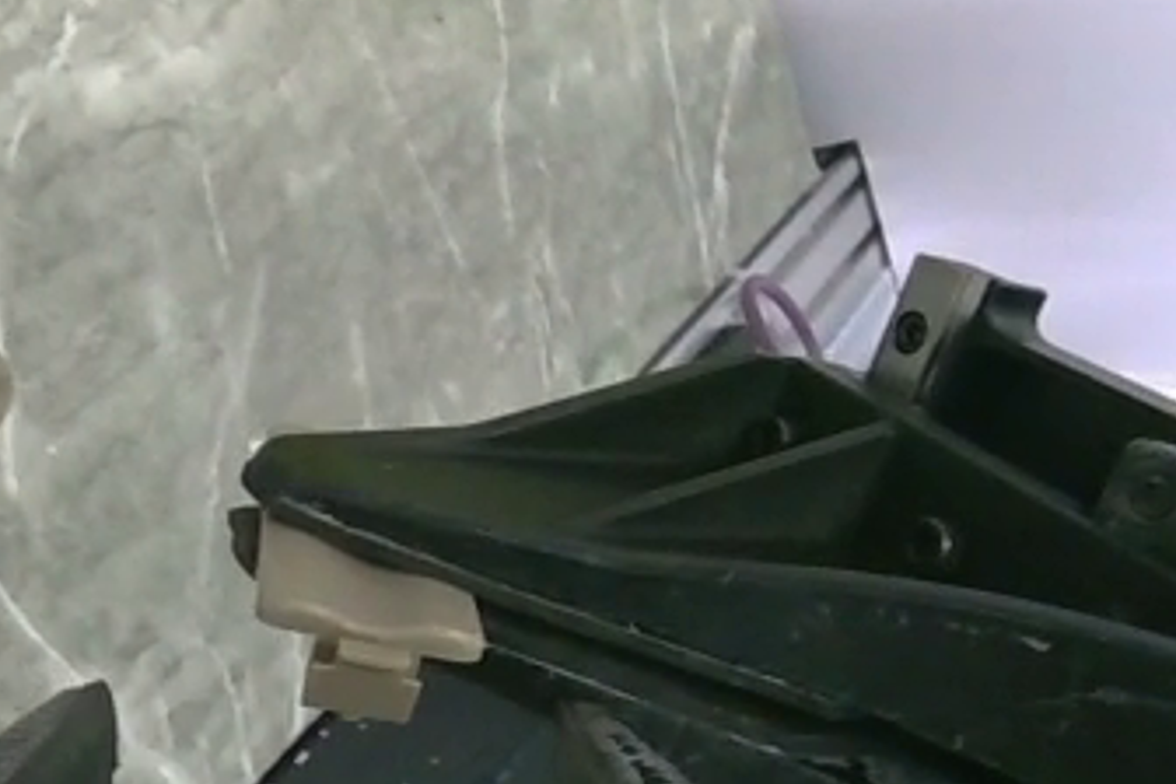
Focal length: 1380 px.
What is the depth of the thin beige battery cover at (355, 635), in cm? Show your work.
Actual size ≈ 1.7 cm
Opposite edges: (329, 709), (380, 568)
Size in the image = √((380 − 329)² + (709 − 568)²) = 150 px
Distance = focal length × actual size / size in the image = 1380 × 1.7 / 150 = 15.6 cm
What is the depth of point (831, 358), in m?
0.681
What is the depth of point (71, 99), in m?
0.334
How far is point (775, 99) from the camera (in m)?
0.648
